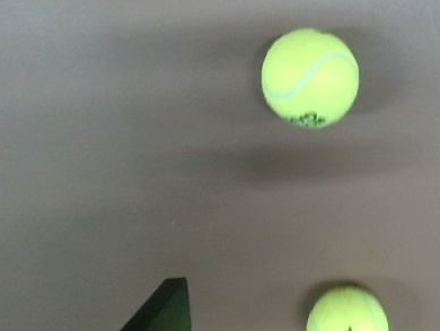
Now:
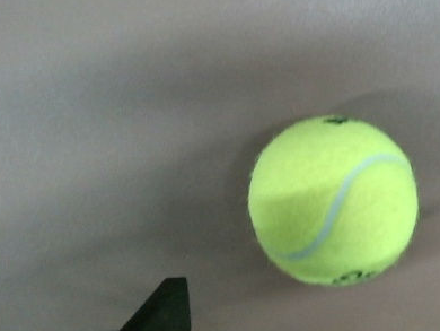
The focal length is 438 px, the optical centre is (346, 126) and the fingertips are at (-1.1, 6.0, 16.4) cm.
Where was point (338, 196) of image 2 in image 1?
[312, 68]
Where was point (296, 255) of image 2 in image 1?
[281, 96]
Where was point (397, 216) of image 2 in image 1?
[343, 88]
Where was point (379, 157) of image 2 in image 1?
[340, 55]
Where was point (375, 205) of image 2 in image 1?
[331, 78]
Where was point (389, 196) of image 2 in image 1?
[341, 75]
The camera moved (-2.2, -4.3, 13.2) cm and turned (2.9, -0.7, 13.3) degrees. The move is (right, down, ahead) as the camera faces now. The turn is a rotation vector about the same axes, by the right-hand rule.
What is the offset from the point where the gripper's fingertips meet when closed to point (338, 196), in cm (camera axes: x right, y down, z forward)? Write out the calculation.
Match in image 1: (312, 68)
Lens distortion: small
With the camera's turn undone = (312, 68) rotated by (-2.9, 0.7, -13.3) degrees = (308, 99)
Parallax in y = 99 − 196 = -97 px
Pixels from centre = 99 − 126 = -27 px
Depth = (focal length × move down − pixels from centre × move ahead) / parallax = (438 × (-4.3) − (-27) × 13.2) / (-97) = (-1883.4 − (-356.4)) / (-97) = -1527 / (-97) = 15.7 cm
Right of the camera = (x − centre x) × depth / focal length = (338 − 346) × 15.7 / 438 = -0.3 cm
Down from the camera = (y − centre y) × depth / focal length = (196 − 126) × 15.7 / 438 = 2.5 cm
Offset = (right, down, depth) − fingertips = (-0.3, 2.5, 15.7) − (-1.1, 6.0, 16.4) = (0.8, -3.5, -0.7) cm
Is that point where the fingertips would close? no
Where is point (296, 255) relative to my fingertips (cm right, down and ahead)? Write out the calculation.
Match in image 1: (281, 96)
Lens distortion: small
With the camera's turn undone = (281, 96) rotated by (-2.9, 0.7, -13.3) degrees = (284, 133)
Parallax in y = 133 − 255 = -122 px
Pixels from centre = 133 − 126 = 7 px
Depth = (focal length × move down − pixels from centre × move ahead) / parallax = (438 × (-4.3) − 7 × 13.2) / (-122) = (-1883.4 − 92.4) / (-122) = -1975.8 / (-122) = 16.2 cm
Right of the camera = (x − centre x) × depth / focal length = (296 − 346) × 16.2 / 438 = -1.8 cm
Down from the camera = (y − centre y) × depth / focal length = (255 − 126) × 16.2 / 438 = 4.8 cm
Offset = (right, down, depth) − fingertips = (-1.8, 4.8, 16.2) − (-1.1, 6.0, 16.4) = (-0.7, -1.2, -0.2) cm
Is that point where the fingertips would close? maybe
